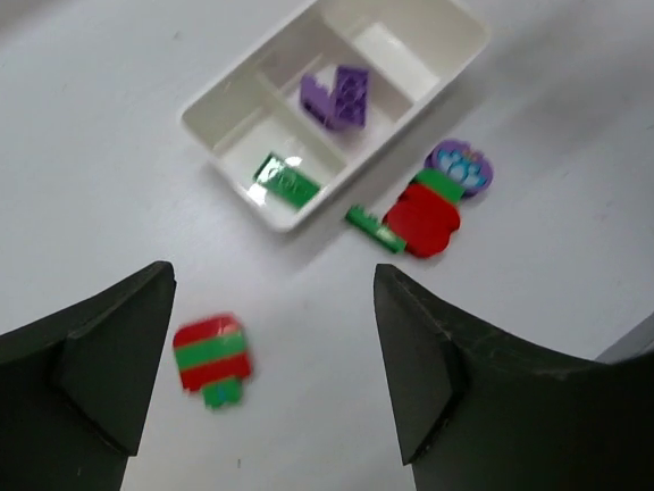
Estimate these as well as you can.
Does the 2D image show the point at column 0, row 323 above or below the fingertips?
below

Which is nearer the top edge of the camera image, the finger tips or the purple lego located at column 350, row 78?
the purple lego located at column 350, row 78

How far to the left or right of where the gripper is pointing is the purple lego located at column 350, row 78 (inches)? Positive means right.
2.5

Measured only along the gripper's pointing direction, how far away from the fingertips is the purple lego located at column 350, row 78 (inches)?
11.6

